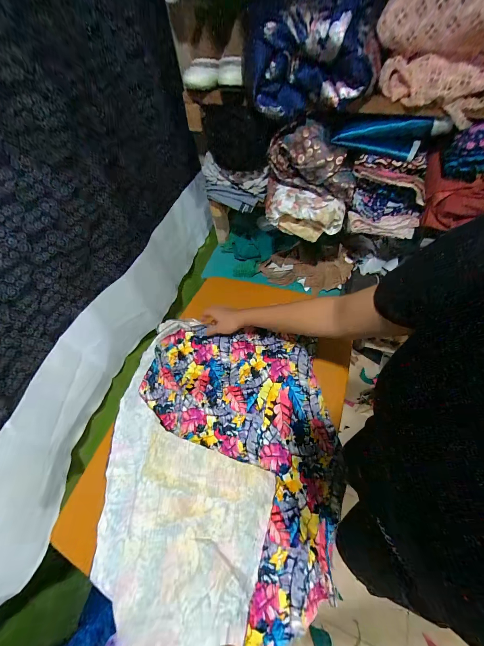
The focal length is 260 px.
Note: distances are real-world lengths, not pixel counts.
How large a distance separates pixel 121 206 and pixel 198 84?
329mm

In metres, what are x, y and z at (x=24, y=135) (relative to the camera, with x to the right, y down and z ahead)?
(-0.343, -0.293, 0.438)

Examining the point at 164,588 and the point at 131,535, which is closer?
the point at 164,588

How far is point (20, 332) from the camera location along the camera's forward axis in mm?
501

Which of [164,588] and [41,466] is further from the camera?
[41,466]

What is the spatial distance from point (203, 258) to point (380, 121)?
0.707 m

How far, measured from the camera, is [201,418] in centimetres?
54.9

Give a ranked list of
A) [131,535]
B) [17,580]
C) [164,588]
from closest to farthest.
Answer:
[164,588] → [131,535] → [17,580]

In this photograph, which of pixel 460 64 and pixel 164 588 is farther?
pixel 460 64

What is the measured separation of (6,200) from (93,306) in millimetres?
271

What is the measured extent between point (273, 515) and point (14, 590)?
1.861 ft

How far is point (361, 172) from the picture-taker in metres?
0.658

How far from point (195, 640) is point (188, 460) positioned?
24.9 centimetres

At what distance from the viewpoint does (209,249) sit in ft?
3.654

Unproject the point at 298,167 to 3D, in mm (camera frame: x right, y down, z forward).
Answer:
(138, -377, 665)

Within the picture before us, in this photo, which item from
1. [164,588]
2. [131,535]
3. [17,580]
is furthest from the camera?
[17,580]

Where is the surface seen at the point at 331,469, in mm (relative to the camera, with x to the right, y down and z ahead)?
(172, 284, 491)

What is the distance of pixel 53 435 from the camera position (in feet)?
2.036

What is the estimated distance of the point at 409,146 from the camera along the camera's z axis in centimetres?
61.4

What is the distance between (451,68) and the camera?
0.505 m

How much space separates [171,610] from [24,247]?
2.136ft

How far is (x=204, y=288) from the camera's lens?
32.74 inches

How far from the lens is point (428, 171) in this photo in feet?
2.063
